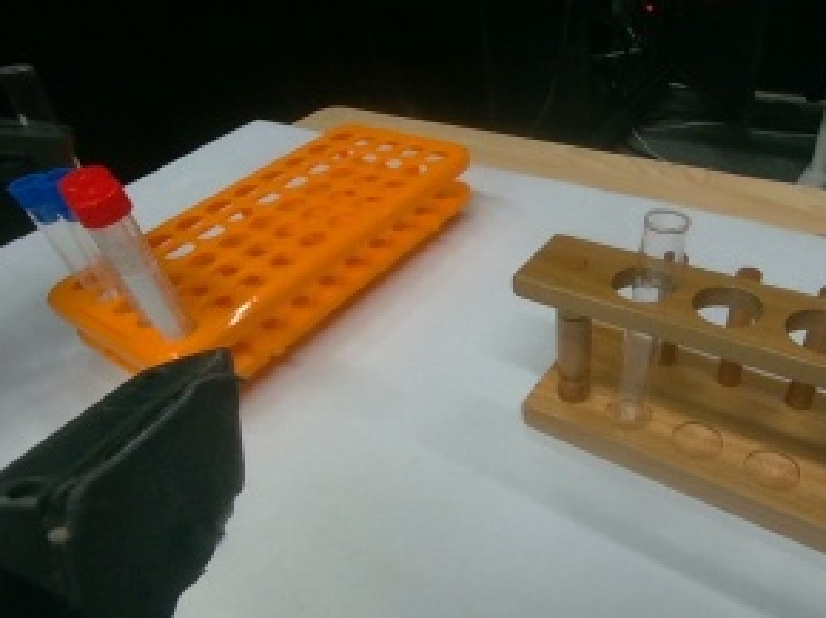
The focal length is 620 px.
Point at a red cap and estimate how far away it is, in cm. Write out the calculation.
Pixel: (89, 189)
Endpoints: (71, 211), (114, 182)
Size in the image = sqrt((114 - 71)**2 + (211 - 182)**2) = 52 px
Real size ~ 1.9 cm
Distance = focal length * real size / size in the image = 620 * 1.9 / 52 = 22.7 cm
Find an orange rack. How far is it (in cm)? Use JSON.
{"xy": [291, 240], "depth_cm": 34.7}
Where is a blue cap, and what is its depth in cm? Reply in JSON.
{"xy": [35, 189], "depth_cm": 27.7}
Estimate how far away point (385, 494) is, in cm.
26.8
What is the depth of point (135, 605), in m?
0.064
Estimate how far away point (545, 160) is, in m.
0.535
